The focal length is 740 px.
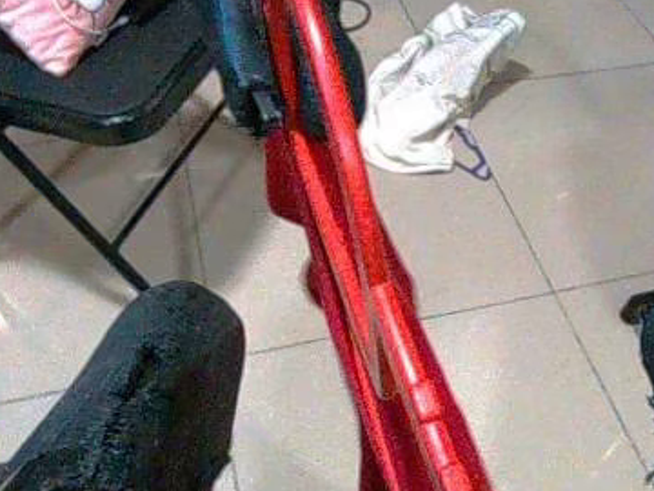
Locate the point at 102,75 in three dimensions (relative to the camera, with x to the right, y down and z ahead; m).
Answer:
(-0.276, -0.210, 0.948)

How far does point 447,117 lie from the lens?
4.522 feet

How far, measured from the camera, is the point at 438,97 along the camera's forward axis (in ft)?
4.529

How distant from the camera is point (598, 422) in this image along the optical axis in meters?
0.982

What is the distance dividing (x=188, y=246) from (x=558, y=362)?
2.024ft

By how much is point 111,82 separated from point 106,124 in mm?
68

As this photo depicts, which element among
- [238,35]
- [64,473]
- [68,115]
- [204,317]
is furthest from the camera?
[68,115]

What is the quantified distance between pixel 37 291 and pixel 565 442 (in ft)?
2.723

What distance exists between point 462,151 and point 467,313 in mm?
369

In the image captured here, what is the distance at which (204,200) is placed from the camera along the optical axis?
1.294 m

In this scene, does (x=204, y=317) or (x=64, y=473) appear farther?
(x=204, y=317)

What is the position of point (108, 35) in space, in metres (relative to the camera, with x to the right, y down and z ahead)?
(-0.283, -0.273, 0.997)

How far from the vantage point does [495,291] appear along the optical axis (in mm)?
1133

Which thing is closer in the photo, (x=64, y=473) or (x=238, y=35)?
(x=64, y=473)

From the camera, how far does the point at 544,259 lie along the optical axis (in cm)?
117.1

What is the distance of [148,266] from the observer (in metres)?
1.203

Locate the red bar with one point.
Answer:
(364, 295)

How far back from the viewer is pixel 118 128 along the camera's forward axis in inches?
35.72
